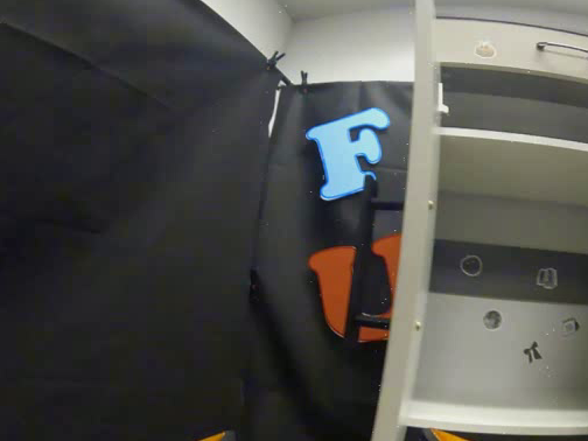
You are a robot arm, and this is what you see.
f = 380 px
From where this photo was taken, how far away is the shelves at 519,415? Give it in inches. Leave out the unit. 15.0
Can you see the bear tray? no
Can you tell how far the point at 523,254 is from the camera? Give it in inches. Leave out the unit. 24.4
